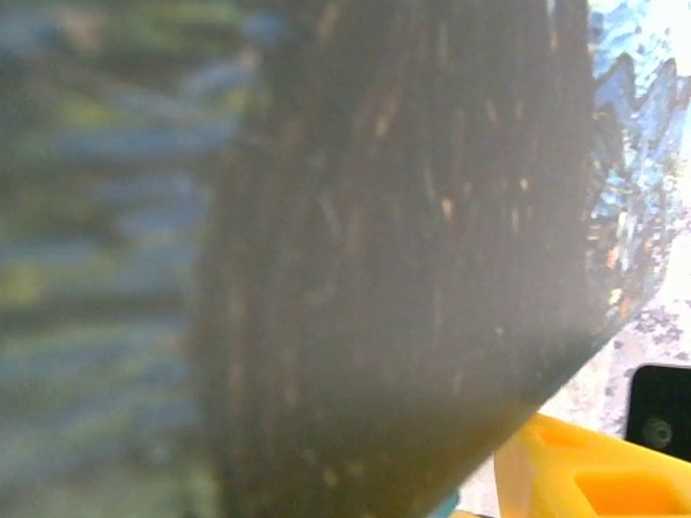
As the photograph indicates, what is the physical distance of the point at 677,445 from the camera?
0.157m

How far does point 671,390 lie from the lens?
16.4 cm

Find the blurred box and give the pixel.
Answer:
[394, 243]

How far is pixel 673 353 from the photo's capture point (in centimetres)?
57.1

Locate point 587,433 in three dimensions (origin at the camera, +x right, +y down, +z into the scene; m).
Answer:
(0.034, 0.025, 0.078)

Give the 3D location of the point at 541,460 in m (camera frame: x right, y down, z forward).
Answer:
(0.025, 0.026, 0.071)

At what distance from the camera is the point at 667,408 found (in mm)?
163

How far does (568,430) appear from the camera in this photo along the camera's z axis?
0.261ft

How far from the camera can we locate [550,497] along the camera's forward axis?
0.064 metres

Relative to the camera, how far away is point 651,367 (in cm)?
17.0

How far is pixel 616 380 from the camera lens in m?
0.603
